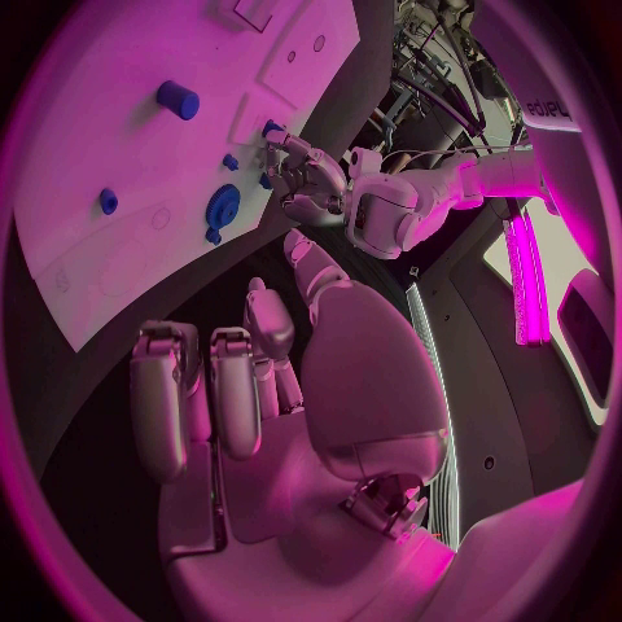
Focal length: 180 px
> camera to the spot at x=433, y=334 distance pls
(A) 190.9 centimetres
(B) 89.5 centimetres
A
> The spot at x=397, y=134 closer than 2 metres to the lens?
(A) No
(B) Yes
B
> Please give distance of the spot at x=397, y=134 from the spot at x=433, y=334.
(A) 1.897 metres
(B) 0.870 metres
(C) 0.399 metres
A
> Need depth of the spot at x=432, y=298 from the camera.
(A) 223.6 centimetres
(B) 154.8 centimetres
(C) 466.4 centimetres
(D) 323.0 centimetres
A
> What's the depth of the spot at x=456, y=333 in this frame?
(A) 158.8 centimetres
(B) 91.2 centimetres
A
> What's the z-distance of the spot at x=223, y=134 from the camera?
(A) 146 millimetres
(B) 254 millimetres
A
